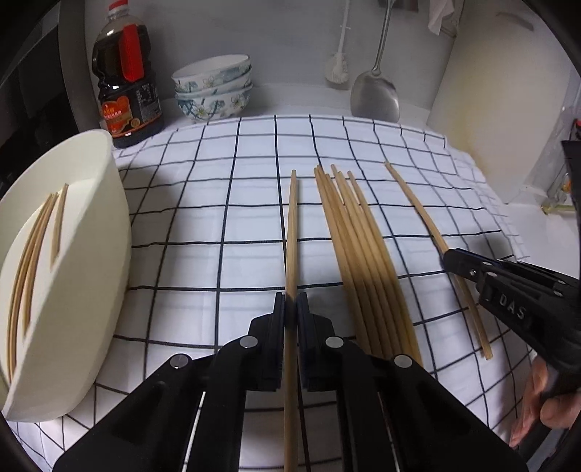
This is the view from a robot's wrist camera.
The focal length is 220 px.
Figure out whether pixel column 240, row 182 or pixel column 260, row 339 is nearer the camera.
Between pixel column 260, row 339 and pixel column 240, row 182, the lens is nearest to pixel column 260, row 339.
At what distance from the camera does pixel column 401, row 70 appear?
The photo places pixel column 401, row 70 at a depth of 307 millimeters.
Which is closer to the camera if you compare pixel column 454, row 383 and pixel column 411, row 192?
Of pixel column 454, row 383 and pixel column 411, row 192, the one in front from the camera's view is pixel column 454, row 383.
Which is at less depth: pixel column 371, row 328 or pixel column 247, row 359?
Checking pixel column 371, row 328 against pixel column 247, row 359, the one with less depth is pixel column 247, row 359.
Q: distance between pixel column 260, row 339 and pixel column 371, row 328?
Measured in 3D, the distance from pixel column 260, row 339 to pixel column 371, row 328 is 80 millimeters.
